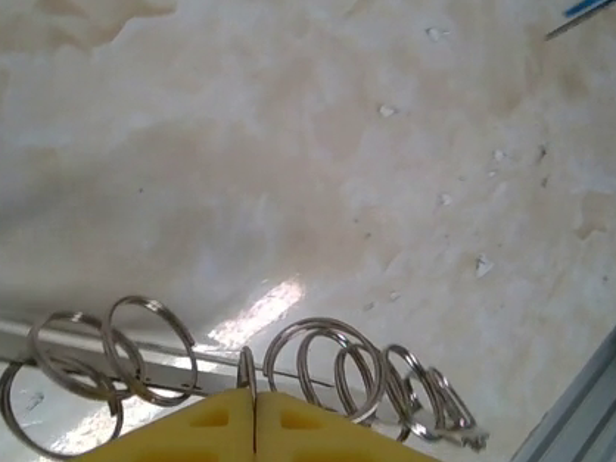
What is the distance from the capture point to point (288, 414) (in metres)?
0.084

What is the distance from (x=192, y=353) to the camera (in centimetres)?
20.0

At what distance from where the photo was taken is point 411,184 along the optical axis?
26.8 cm

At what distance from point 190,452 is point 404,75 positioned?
0.223m

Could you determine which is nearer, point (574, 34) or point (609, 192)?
point (574, 34)

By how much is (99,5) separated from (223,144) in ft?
0.205

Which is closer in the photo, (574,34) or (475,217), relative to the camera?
(475,217)

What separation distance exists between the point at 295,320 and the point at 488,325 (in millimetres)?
123

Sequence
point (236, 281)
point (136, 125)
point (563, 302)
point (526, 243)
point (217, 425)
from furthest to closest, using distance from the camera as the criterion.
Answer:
point (563, 302) > point (526, 243) > point (236, 281) > point (136, 125) > point (217, 425)

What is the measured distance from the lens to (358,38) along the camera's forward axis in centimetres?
24.7

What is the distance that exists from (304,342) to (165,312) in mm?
62

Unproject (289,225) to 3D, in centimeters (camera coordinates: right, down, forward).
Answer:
(-0.7, -0.2, 22.6)

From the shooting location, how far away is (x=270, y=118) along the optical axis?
8.65 inches

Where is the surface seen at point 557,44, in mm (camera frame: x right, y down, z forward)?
(143, -107, 343)

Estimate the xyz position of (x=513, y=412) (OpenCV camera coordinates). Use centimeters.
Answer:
(10.7, 9.5, 31.8)

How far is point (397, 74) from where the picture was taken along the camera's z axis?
262 millimetres

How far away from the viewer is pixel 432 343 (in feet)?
0.910

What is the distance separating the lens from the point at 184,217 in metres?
0.198

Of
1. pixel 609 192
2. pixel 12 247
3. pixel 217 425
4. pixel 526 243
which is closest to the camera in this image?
pixel 217 425

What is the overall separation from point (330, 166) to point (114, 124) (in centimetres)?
9.2

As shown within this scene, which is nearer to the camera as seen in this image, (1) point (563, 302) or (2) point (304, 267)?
(2) point (304, 267)

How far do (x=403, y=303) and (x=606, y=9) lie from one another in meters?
0.250

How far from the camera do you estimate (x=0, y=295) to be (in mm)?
161
